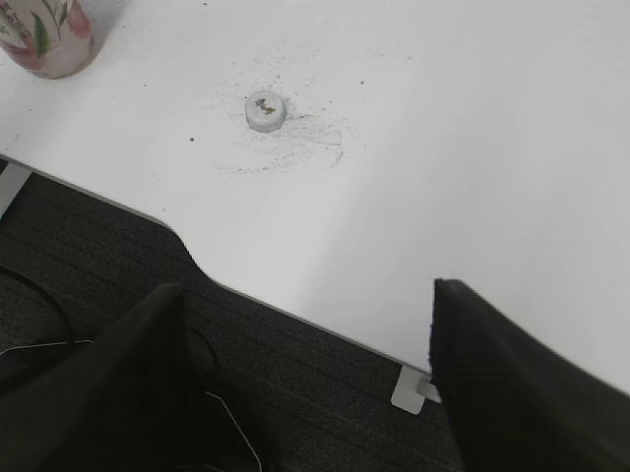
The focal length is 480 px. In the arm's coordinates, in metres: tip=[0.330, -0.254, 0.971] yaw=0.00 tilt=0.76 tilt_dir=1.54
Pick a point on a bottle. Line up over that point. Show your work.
Bottle: pixel (44, 33)
Where the gripper would land: (290, 375)
Error right in the image: about -0.176 m
Error up in the image: about 0.216 m
Image right, in the arm's axes = (cos(yaw), sin(yaw)) = (cos(0.00), sin(0.00)) = (1.000, 0.000)
Image up, in the arm's axes = (-sin(yaw), cos(yaw)) = (0.000, 1.000)
Move = error right * image right + error up * image up = -0.176 * (1.000, 0.000) + 0.216 * (0.000, 1.000) = (-0.176, 0.216) m
Goal = tip + move = (0.330, -0.254) + (-0.176, 0.216) = (0.154, -0.038) m
Length of the move = sqrt((-0.176)^2 + 0.216^2) = 0.279 m
Lined up to begin with (within 0.02 m)? 0.279 >= 0.02, so no
